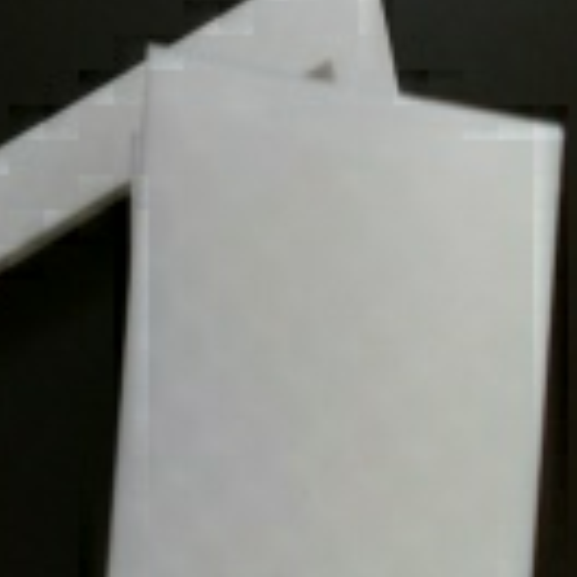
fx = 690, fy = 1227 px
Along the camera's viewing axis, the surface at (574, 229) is 27.7cm out.
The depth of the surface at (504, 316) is 9.8cm.
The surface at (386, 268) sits 9.7cm from the camera.
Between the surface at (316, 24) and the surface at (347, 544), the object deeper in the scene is the surface at (316, 24).
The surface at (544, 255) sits 9.8cm from the camera.
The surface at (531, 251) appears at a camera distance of 9.8cm.
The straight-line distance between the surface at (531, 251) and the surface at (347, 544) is 3.4cm.
